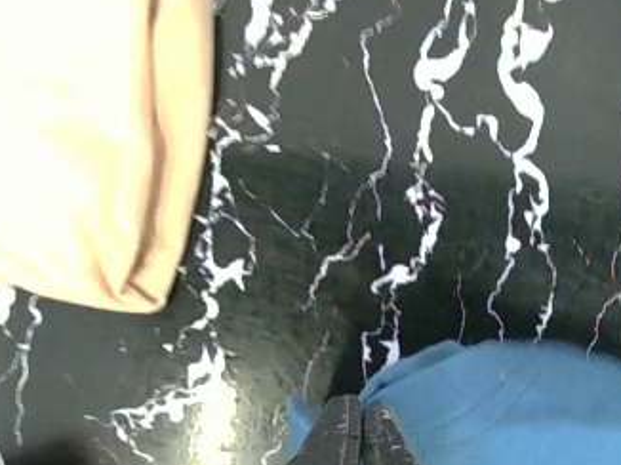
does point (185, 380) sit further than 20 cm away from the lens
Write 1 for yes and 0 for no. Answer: 1
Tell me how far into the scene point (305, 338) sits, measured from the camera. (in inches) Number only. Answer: 14.2
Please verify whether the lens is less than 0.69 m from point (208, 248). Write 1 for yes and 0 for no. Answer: 1
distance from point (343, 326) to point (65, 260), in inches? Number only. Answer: 5.2
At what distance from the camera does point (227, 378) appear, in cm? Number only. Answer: 36.1
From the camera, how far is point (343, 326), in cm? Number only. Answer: 35.9
